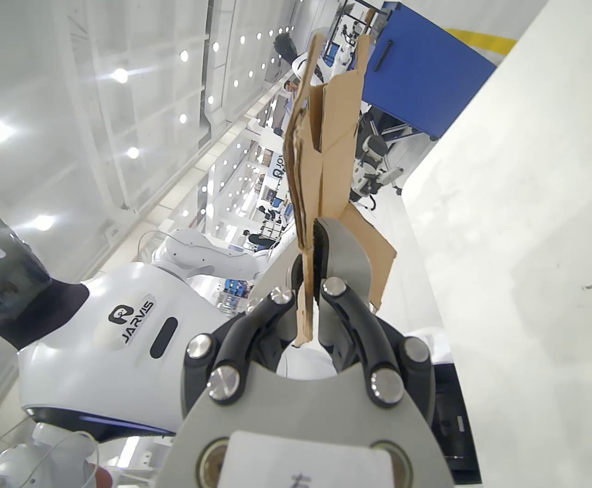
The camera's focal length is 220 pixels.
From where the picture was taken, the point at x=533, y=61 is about 41 cm away.
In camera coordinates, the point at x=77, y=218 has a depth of 372 cm.
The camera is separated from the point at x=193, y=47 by 458 cm.
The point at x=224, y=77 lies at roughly 563 cm from the camera.
